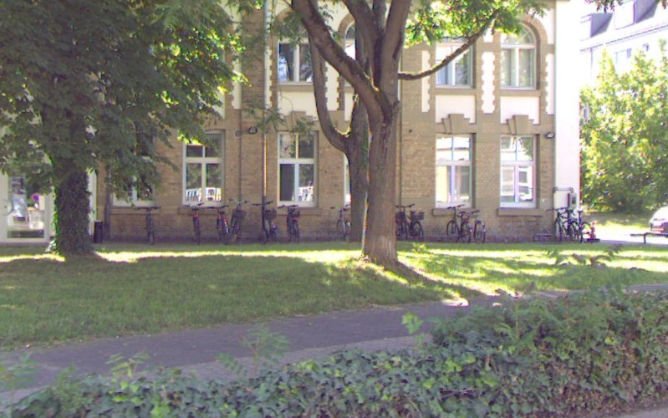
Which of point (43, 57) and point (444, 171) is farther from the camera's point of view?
point (444, 171)

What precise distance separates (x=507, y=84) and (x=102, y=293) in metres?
19.6

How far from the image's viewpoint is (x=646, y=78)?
42389 millimetres

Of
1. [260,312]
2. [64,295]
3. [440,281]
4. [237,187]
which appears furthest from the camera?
[237,187]

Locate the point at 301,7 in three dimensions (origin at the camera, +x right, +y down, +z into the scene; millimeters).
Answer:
(-425, -2470, 10434)

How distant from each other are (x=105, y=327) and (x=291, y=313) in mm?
2018

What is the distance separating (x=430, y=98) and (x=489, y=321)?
70.7ft

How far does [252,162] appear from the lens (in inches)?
984

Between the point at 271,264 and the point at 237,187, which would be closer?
the point at 271,264

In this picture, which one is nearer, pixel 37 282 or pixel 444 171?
pixel 37 282

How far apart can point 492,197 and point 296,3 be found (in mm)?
17332

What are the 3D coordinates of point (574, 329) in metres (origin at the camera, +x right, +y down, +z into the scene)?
(1.47, 0.72, 5.33)

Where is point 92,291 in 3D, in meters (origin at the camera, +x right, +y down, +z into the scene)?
(-2.98, 0.97, 9.90)

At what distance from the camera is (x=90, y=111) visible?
11614 mm

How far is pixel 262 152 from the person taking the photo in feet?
82.5

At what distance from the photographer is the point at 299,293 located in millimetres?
9880

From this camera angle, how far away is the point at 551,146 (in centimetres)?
2705

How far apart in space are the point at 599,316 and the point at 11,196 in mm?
22017

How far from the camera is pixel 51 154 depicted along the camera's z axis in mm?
12125

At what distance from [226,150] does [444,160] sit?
713cm

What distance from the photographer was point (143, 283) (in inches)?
409

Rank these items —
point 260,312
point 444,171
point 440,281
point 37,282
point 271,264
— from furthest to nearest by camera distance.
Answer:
point 444,171, point 271,264, point 440,281, point 37,282, point 260,312

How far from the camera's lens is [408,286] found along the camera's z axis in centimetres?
1047
